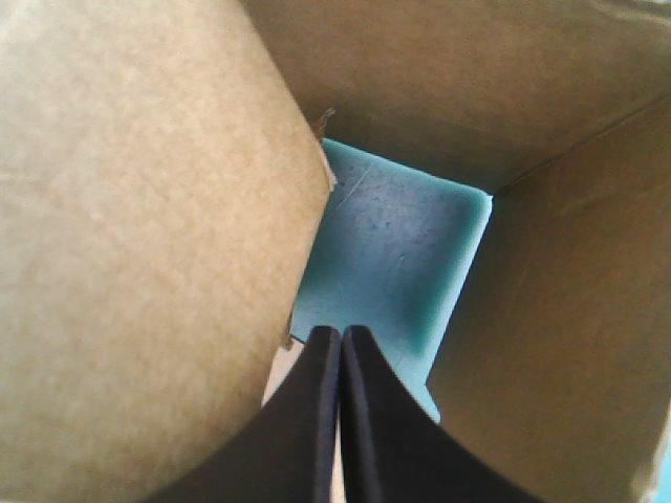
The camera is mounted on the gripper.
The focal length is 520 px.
Question: the depth at the cover seen at (388, 252)? In centimetres, please.
Answer: 27.3

Question: Distance from the cover seen at (388, 252) to the spot at (364, 239)? In centimetres, please.
Answer: 1.4

Question: Distance of the spot at (369, 481) relative to the spot at (274, 403)? In centimetres, please.
Answer: 2.5

Question: what depth is the spot at (369, 481) at
In centimetres, please.
Answer: 6.4

Question: Tell me if the spot at (274, 403) is beyond 5.9 centimeters from the camera.
Answer: yes

Question: I'm trying to figure out if the spot at (326, 369) or the spot at (364, 239) is closer to the camera. Which?
Answer: spot at (326, 369)

Question: How far off is the spot at (409, 250) from whoever took this picture? In centimetres, please.
Answer: 27.2

Question: How far is the spot at (489, 212) from where the picture was taken? In centimetres, please.
Answer: 26.9

